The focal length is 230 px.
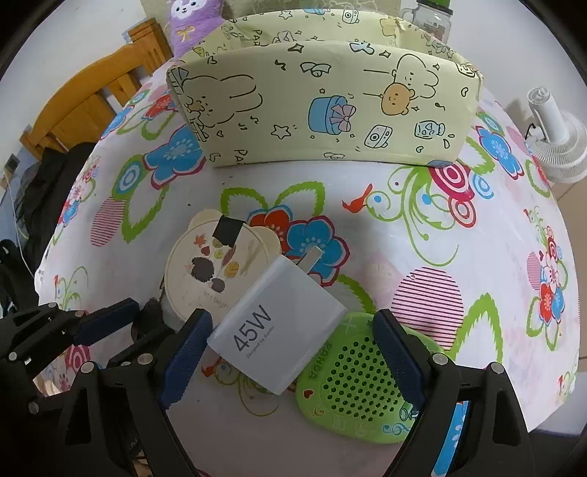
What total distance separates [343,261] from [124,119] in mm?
396

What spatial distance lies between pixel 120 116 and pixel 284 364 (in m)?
0.443

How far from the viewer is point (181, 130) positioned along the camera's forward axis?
20.3cm

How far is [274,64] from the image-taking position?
8.7 centimetres

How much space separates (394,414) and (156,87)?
0.529 meters

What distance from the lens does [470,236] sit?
135 millimetres

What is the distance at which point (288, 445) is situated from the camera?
0.100m

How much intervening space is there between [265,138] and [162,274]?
121mm

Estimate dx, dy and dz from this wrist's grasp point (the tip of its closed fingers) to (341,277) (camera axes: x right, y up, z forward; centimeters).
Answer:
(2.9, 2.1, 0.6)

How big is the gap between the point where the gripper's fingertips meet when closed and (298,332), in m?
0.029

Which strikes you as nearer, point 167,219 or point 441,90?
point 441,90

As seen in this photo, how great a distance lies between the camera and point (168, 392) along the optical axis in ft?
0.198

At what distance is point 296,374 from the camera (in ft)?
0.321

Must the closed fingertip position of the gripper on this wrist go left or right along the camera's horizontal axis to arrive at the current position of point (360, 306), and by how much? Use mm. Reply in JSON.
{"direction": "right", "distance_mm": 40}

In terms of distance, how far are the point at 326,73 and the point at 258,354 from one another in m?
0.145

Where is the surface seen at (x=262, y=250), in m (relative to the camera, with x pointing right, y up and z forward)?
(-0.018, 0.000, 0.136)

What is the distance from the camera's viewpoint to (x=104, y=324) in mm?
104

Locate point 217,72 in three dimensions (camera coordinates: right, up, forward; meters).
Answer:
(-0.040, 0.097, 0.090)

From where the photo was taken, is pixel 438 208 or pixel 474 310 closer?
pixel 474 310

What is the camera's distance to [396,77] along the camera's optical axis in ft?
0.283

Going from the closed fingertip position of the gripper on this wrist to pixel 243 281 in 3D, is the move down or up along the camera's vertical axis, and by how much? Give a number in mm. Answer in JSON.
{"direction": "up", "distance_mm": 19}

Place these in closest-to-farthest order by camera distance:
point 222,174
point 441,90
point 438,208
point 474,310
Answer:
point 441,90
point 474,310
point 438,208
point 222,174

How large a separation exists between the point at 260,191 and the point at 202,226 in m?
0.050

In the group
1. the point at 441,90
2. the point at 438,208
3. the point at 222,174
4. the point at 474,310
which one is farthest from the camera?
the point at 222,174

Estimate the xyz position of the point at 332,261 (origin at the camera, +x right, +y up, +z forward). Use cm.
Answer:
(2.5, -0.6, 13.9)

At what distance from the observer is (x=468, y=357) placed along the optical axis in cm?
10.6

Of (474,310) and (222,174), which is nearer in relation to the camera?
(474,310)
